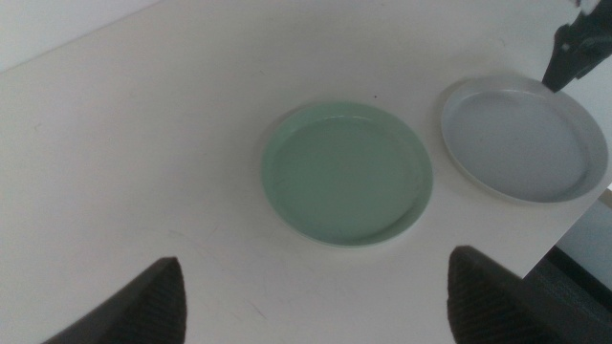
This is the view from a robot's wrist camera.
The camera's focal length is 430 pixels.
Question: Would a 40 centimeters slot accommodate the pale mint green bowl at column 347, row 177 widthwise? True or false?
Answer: true

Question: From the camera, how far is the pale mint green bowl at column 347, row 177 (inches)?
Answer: 18.3 inches

